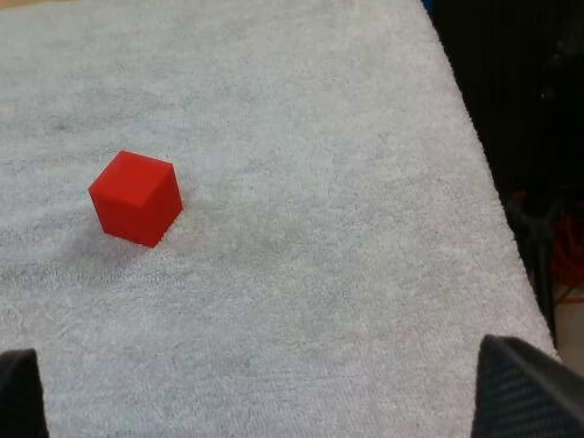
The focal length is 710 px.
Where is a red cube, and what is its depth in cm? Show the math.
Location: (136, 196)
Endpoints: (94, 183), (180, 212)
Apparent span = sqrt((180 - 94)**2 + (212 - 183)**2) = 91 px
True span ~ 5.9 cm
Distance from the camera = focal length * true span / apparent span = 710 * 5.9 / 91 = 46.0 cm
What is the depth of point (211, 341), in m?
0.393
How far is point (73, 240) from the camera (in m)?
0.457
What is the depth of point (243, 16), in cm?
61.0
